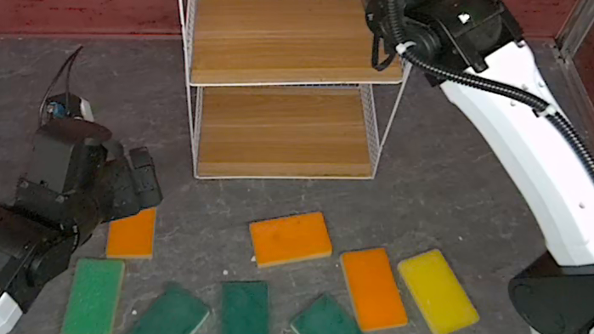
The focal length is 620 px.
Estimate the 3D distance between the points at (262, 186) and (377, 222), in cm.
19.6
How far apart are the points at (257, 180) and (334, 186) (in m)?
0.130
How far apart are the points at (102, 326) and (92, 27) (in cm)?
63.1
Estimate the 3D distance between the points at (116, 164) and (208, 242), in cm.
34.9
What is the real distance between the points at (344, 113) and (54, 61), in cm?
57.4
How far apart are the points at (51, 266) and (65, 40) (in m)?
0.803
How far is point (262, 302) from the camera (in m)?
0.892
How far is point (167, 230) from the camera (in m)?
0.975
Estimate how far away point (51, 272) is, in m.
0.522
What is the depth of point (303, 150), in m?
1.070
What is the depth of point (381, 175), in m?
1.031
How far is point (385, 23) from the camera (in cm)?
54.6
